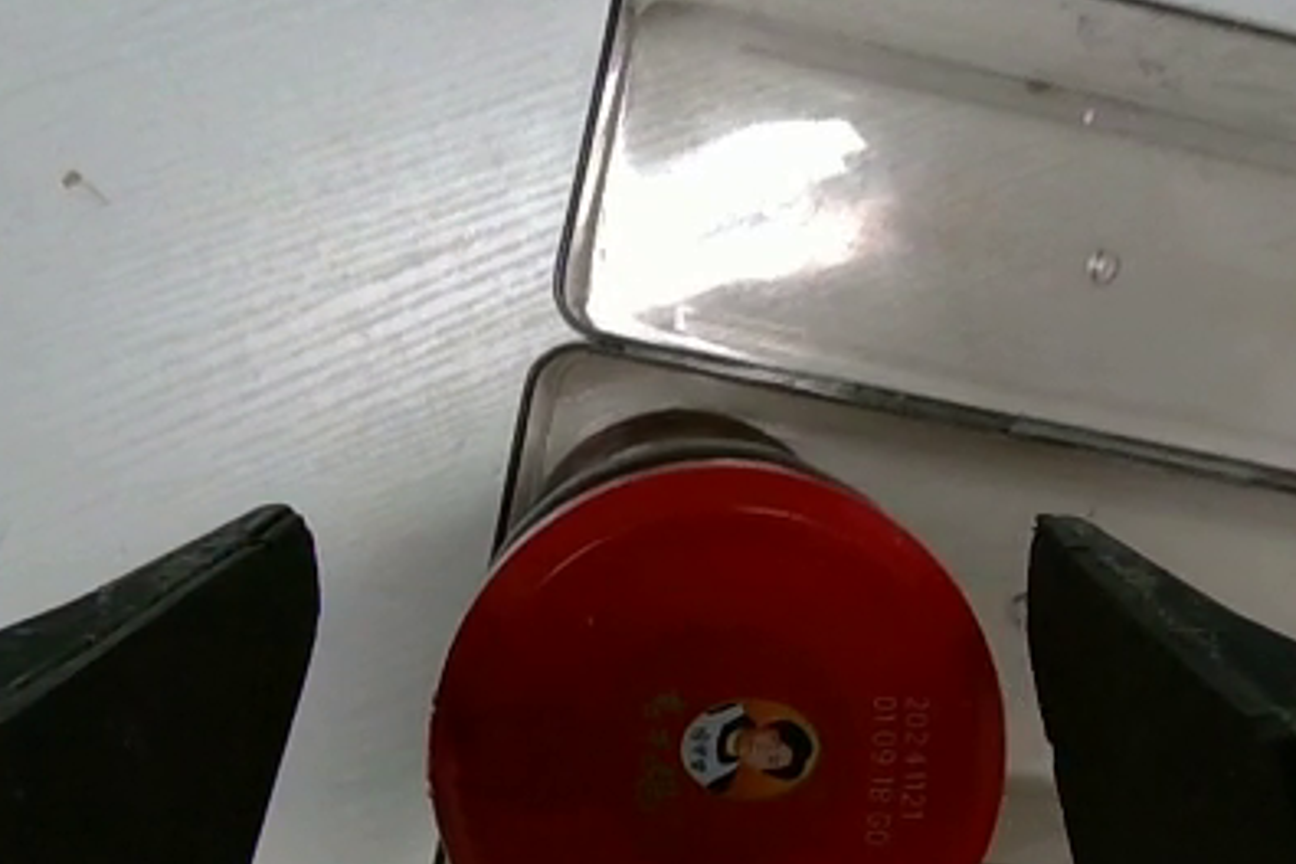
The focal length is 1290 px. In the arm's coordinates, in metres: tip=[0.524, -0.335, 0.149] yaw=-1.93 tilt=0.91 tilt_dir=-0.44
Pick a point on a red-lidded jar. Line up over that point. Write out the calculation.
Red-lidded jar: pixel (718, 744)
Where the gripper would land: (665, 539)
Gap right in the image ≈ 0.005 m
Gap up in the image ≈ -0.023 m
Image right, in the arm's axes = (cos(yaw), sin(yaw)) = (cos(-1.93), sin(-1.93)) = (-0.352, -0.936)
Image up, in the arm's axes = (-sin(yaw), cos(yaw)) = (0.936, -0.352)
Move = gap right × image right + gap up × image up = 0.005 × (-0.352, -0.936) + (-0.023) × (0.936, -0.352) = (-0.023, 0.003) m
New position = tip + move = (0.524, -0.335) + (-0.023, 0.003) = (0.501, -0.332) m
Distance to move = √((-0.023)² + 0.003²) = 0.023 m
Lined up before moving (within 0.02 m)? 0.023 ≥ 0.02, so no
